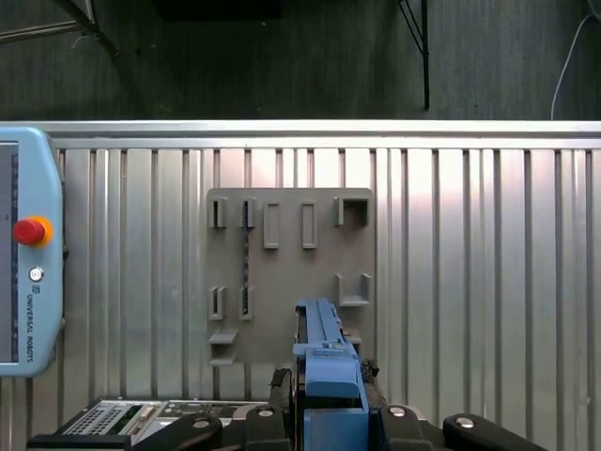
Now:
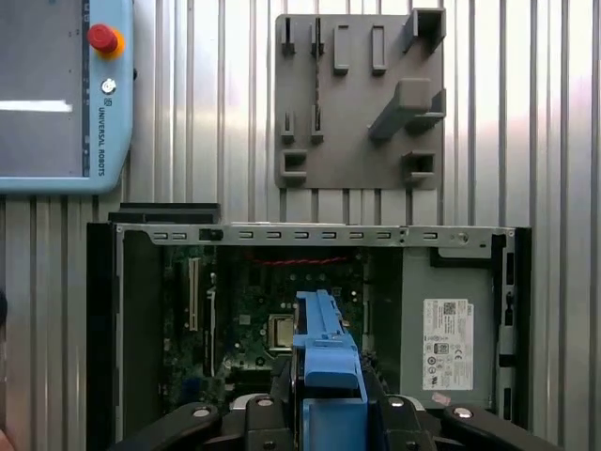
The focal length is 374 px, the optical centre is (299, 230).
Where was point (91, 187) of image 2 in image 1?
[20, 373]
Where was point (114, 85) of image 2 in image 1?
[41, 272]
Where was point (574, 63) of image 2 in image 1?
[507, 235]
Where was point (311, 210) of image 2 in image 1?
[244, 388]
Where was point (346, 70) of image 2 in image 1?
[276, 249]
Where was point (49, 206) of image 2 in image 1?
out of view
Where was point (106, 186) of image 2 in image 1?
[35, 371]
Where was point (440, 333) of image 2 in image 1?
out of view
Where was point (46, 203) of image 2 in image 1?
out of view
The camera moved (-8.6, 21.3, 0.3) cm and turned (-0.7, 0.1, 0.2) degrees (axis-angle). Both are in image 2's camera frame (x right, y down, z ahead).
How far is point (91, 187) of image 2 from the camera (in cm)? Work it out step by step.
In image 1: (20, 373)
Lens distortion: small
With the camera's turn undone = (20, 373) rotated by (0.7, -0.1, -0.2) degrees = (21, 369)
Parallax in y = 369 − 187 = 182 px
Pixels from centre = 369 − 230 = 139 px
Depth = (focal length × move down − pixels from centre × move ahead) / parallax = (374 × 21.3 − 139 × 0.3) / 182 = (7966.2 − 41.7) / 182 = 7924.5 / 182 = 43.5 cm
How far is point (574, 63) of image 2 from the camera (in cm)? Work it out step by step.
In image 1: (507, 235)
Lens distortion: small
With the camera's turn undone = (507, 235) rotated by (0.7, -0.1, -0.2) degrees = (506, 230)
Parallax in y = 230 − 63 = 167 px
Pixels from centre = 230 − 230 = 0 px
Depth = (focal length × move down − pixels from centre × move ahead) / parallax = (374 × 21.3 − 0 × 0.3) / 167 = (7966.2 − 0) / 167 = 7966.2 / 167 = 47.7 cm
